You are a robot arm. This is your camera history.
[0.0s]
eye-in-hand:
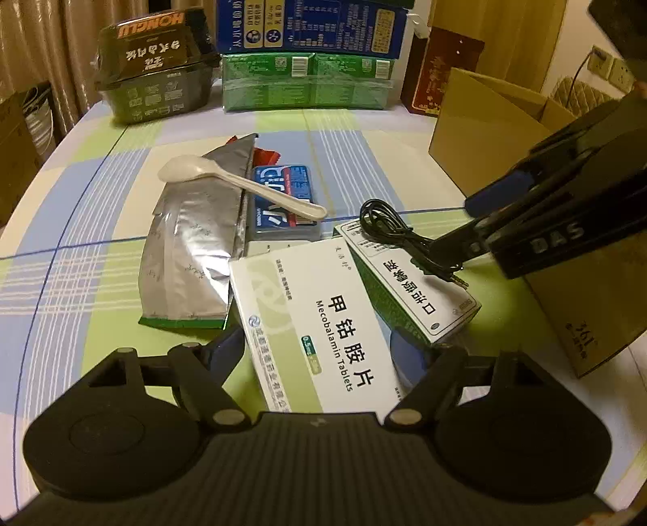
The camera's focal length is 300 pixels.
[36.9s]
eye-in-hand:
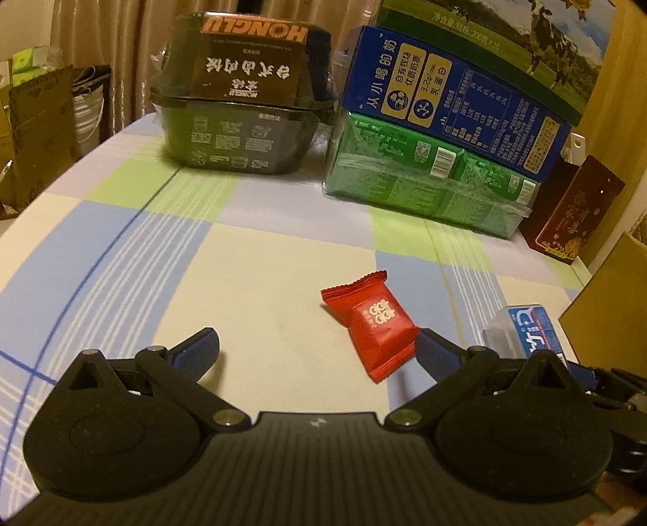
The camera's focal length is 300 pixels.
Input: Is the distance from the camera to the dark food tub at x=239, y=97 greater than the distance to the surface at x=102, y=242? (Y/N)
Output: Y
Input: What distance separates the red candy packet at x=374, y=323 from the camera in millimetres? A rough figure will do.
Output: 181mm
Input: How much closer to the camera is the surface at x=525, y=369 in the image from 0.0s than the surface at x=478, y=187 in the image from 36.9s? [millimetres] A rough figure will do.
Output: 231mm
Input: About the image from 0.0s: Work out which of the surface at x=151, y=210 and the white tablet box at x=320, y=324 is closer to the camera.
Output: The white tablet box at x=320, y=324
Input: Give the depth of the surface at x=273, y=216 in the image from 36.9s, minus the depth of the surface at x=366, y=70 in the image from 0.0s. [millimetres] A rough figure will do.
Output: -123mm
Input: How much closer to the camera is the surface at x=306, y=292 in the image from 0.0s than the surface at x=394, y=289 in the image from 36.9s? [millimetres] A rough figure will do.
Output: 83mm
